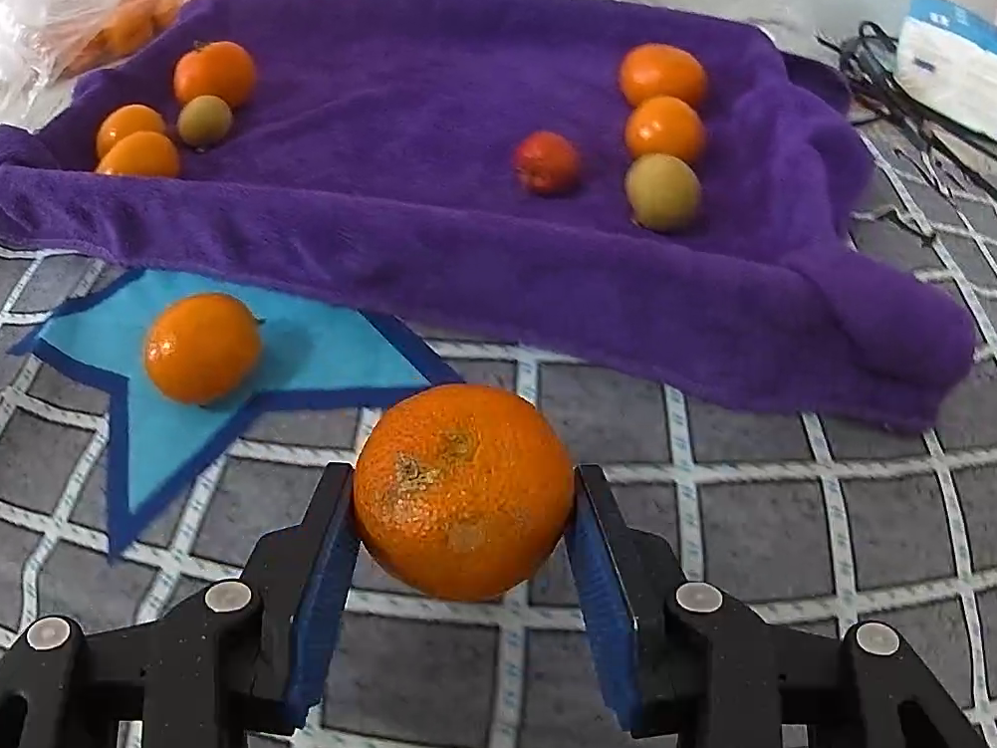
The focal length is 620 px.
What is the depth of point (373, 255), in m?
0.177
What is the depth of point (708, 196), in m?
0.220
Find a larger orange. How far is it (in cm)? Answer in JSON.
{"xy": [464, 475], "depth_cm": 10.1}
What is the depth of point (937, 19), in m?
0.276
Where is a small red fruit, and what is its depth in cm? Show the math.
Location: (548, 165)
Endpoints: (513, 162), (581, 162)
Size in pixels = 581 - 513 = 68 px
Actual size ≈ 2.5 cm
Depth = focal length × actual size / size in pixels = 620 × 2.5 / 68 = 22.8 cm
